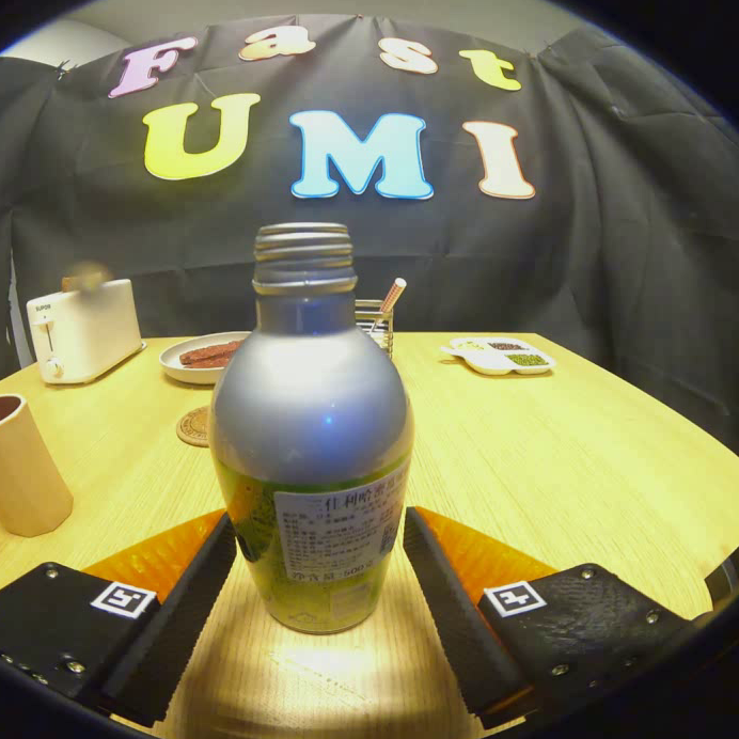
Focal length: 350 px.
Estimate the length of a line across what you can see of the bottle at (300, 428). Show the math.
True size ≈ 5.7 cm
Edges: (210, 428), (412, 428)
Size in pixels = 412 − 210 = 202 px
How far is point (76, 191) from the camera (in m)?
0.669
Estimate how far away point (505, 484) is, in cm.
22.1
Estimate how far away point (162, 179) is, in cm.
67.9
